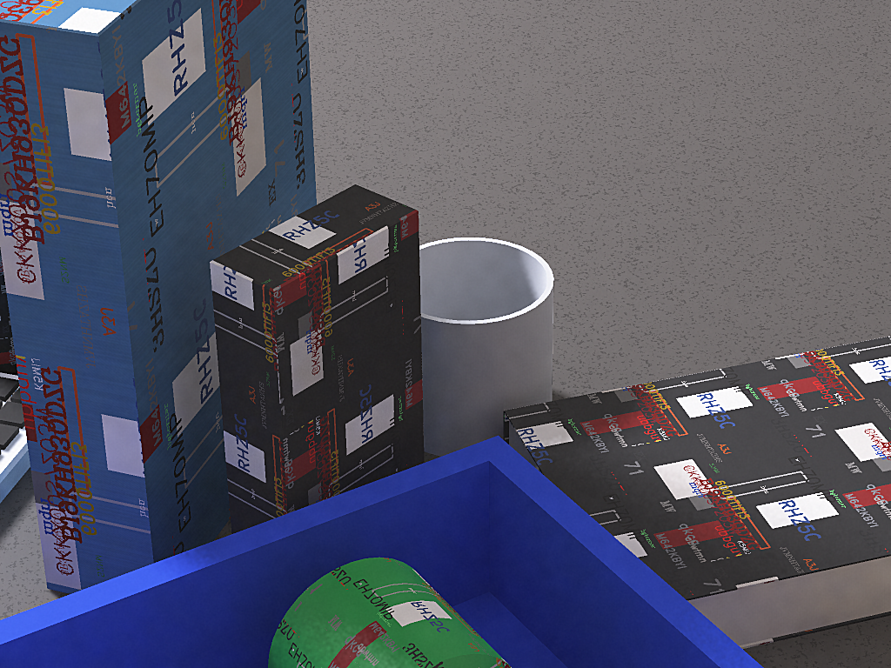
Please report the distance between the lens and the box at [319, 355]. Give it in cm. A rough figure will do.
93 centimeters
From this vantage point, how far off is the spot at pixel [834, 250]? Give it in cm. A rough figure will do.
126 centimeters
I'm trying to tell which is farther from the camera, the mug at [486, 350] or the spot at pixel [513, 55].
The spot at pixel [513, 55]
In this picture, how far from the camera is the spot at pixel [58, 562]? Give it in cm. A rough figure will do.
100 centimeters
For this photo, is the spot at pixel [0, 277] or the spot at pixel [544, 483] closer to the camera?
The spot at pixel [544, 483]
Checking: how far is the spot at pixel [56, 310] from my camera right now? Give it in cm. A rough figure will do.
92 centimeters
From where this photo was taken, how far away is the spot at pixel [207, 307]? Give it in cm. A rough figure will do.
99 centimeters
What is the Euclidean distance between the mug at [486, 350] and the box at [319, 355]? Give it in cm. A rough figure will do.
15 centimeters
